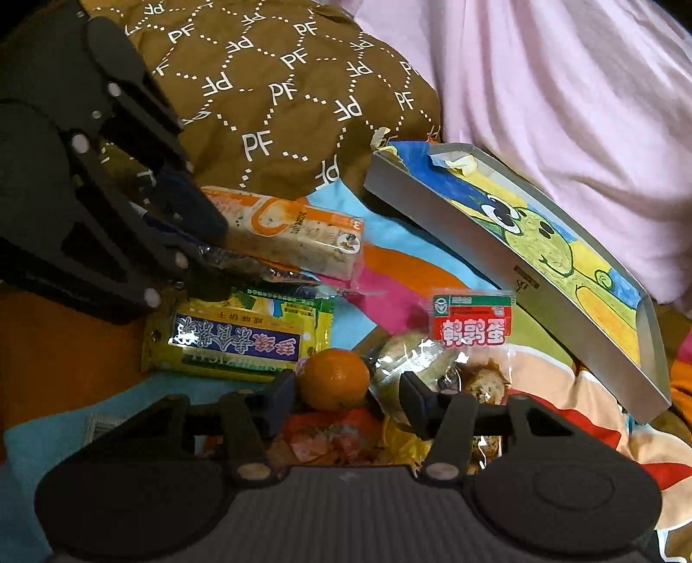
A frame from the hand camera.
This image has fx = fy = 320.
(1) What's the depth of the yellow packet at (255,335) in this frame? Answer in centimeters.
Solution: 16.2
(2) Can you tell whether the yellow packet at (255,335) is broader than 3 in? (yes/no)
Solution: no
